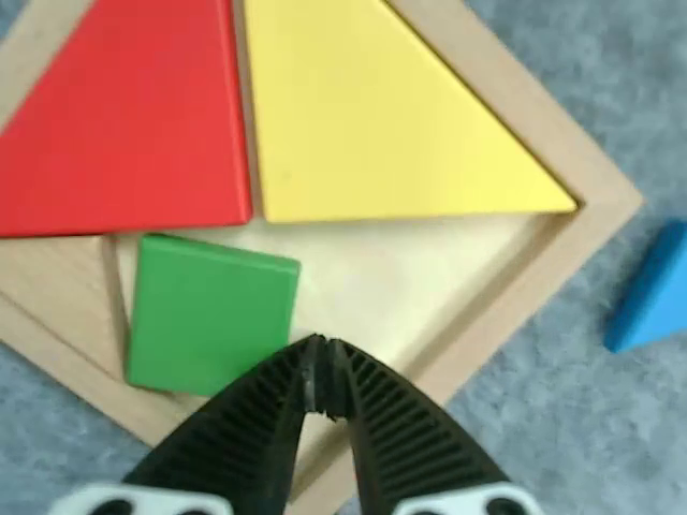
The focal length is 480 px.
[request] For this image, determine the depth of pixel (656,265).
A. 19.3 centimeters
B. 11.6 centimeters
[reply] B. 11.6 centimeters
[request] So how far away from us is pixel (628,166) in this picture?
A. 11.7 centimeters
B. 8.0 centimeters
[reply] A. 11.7 centimeters
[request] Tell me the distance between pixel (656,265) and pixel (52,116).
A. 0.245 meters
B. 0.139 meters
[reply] B. 0.139 meters
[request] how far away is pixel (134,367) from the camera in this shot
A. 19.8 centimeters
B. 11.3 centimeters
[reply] B. 11.3 centimeters
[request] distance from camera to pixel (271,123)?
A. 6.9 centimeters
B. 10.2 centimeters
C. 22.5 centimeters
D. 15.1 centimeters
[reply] B. 10.2 centimeters
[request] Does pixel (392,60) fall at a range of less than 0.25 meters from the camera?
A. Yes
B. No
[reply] A. Yes
